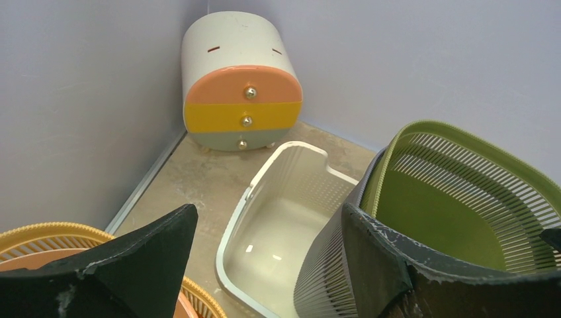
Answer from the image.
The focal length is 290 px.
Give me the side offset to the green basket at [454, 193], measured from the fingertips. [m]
right by 0.251
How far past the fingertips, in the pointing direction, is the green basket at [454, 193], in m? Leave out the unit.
0.154
